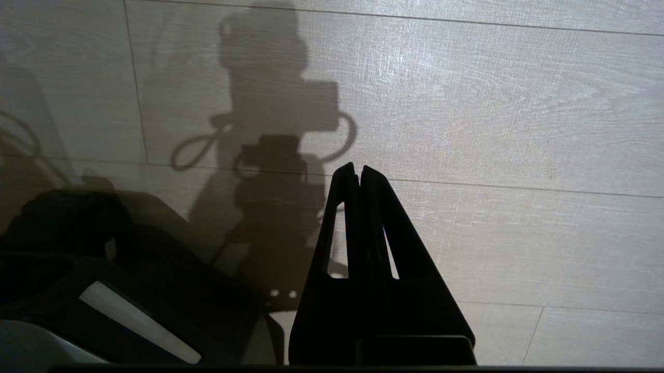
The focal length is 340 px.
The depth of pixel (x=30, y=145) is seventeen inches.
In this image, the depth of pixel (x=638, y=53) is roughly fifteen inches.
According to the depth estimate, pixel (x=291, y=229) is nineteen inches from the camera.
